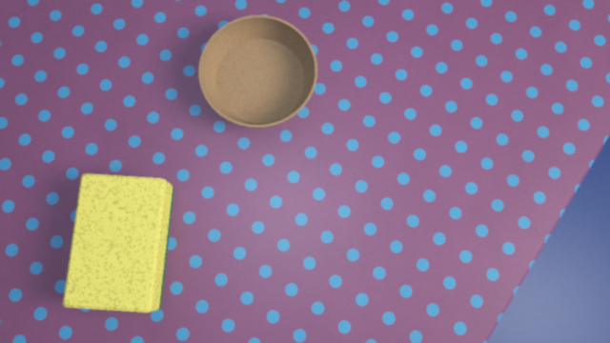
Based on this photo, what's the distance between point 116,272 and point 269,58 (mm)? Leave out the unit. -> 208
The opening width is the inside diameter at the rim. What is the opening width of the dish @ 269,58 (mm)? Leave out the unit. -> 90
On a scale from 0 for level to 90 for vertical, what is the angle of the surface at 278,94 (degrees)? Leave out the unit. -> 0
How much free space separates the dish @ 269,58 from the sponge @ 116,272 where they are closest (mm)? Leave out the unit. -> 65
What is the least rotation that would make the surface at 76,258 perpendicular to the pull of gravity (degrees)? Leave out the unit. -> 1
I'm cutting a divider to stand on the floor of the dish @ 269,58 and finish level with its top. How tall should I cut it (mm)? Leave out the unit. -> 22
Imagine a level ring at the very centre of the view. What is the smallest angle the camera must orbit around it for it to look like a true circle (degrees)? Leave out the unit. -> 11
